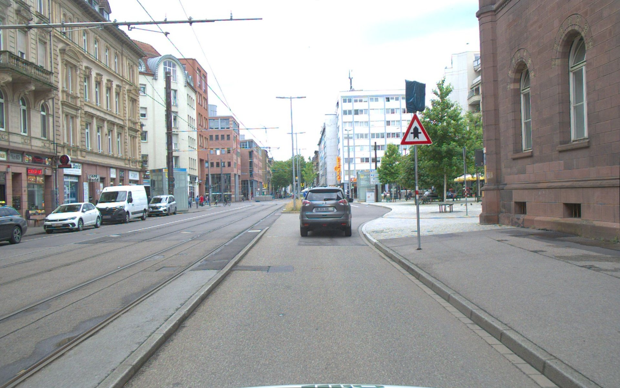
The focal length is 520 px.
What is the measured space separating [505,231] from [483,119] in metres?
5.23

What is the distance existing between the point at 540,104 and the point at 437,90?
17733mm

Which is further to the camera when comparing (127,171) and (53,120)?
(127,171)

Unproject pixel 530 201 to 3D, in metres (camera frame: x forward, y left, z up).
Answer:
(15.81, -6.54, -0.32)

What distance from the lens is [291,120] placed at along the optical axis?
4102 cm

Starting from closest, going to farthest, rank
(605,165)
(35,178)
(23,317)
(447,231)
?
1. (23,317)
2. (605,165)
3. (447,231)
4. (35,178)

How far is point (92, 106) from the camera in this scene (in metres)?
41.3

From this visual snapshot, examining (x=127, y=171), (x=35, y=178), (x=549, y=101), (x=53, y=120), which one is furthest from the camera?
(x=127, y=171)

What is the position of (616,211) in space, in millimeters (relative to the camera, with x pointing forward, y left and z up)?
(11508, -6645, -427)

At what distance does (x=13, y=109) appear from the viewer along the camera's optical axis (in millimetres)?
29945

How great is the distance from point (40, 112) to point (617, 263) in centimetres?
3378

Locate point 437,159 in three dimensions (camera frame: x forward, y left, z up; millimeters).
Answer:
(32394, -7594, 1849)

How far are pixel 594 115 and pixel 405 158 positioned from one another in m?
41.8

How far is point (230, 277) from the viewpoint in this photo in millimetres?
9644

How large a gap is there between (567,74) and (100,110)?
37976 mm

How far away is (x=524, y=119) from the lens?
56.3ft

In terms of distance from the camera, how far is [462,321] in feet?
21.0

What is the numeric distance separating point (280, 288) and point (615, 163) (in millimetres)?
8255

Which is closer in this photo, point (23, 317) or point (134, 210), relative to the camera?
point (23, 317)

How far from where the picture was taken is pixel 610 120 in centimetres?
1182

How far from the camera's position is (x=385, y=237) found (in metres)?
16.5

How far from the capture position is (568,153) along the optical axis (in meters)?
13.7

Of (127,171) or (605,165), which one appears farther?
(127,171)
